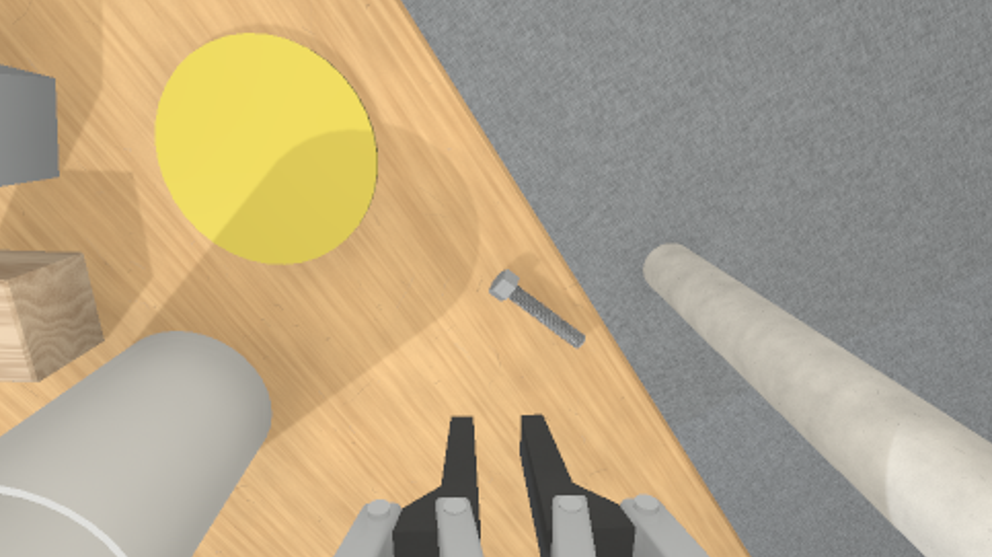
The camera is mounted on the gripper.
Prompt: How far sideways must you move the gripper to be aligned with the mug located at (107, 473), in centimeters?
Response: I'd say 12.7 centimeters to the left.

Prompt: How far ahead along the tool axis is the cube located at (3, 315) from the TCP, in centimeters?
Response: Around 7.5 centimeters forward.

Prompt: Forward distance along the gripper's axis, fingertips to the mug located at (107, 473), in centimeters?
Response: 2.2 centimeters.

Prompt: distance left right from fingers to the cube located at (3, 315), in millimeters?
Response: Around 193 millimeters to the left.

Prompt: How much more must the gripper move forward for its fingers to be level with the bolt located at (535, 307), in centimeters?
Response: 10.5 centimeters ahead.

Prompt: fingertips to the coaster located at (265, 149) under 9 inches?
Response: Yes.

